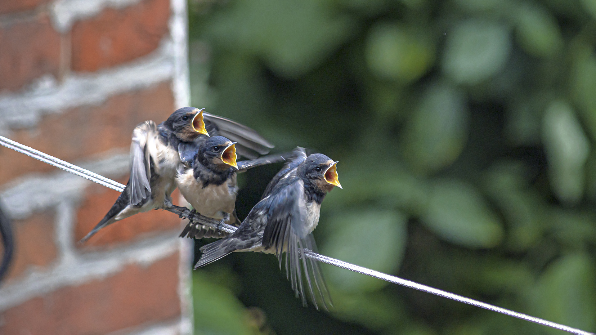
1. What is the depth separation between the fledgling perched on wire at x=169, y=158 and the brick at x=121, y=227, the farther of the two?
approximately 14.9 centimeters
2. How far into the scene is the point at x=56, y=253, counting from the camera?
approximately 88.4 centimeters
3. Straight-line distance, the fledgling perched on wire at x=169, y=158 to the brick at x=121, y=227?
approximately 17.6 centimeters
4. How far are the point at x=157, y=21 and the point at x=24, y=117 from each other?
approximately 15.8 centimeters
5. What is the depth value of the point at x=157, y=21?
approximately 91.7 centimeters
